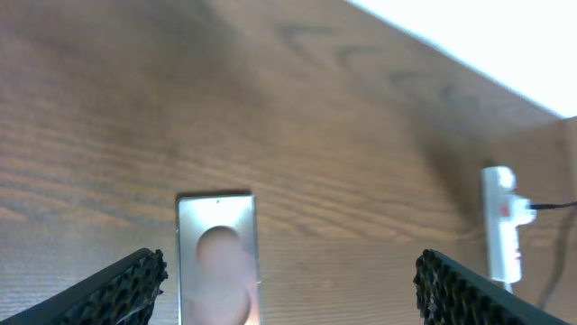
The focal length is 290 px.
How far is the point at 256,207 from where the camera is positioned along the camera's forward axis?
1.046 feet

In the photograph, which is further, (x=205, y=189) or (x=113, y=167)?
(x=205, y=189)

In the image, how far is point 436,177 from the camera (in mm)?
485

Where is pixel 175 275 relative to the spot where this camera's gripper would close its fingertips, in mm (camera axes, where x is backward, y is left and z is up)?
(-174, 106, -71)

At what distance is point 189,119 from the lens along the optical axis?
297 mm

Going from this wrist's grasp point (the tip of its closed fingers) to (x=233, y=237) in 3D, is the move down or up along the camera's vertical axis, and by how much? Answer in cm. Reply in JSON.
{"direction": "down", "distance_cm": 4.1}

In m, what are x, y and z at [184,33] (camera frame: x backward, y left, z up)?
(-0.306, 0.112, 0.135)

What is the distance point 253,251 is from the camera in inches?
11.86

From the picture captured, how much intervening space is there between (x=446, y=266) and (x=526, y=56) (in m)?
0.672

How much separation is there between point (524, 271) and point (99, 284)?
29.92 inches

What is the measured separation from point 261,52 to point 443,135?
352 millimetres

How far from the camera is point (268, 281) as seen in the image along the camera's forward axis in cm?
31.4

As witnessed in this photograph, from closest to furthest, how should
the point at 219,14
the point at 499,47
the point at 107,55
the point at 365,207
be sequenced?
the point at 107,55 < the point at 219,14 < the point at 365,207 < the point at 499,47

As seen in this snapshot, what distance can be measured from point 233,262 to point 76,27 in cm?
25.8

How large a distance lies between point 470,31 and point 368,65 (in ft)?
0.703

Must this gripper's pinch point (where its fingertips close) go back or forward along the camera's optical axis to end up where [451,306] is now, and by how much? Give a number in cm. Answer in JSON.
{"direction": "back", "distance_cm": 1.7}

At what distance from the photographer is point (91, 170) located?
0.249 m

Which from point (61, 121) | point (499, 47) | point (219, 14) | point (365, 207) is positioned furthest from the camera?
point (499, 47)

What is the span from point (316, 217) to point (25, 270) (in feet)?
0.885

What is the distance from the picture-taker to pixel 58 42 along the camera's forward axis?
249 mm

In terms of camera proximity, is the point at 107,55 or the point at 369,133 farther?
the point at 369,133

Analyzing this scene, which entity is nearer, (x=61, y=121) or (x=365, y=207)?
(x=61, y=121)

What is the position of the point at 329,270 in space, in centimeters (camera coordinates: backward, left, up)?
(-35.4, -4.7, -13.0)

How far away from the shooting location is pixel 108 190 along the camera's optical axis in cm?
25.3

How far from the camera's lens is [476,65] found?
597 mm

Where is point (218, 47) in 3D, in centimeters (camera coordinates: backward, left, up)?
(-32.3, 8.0, 12.8)

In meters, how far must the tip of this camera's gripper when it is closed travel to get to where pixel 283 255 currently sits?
0.242
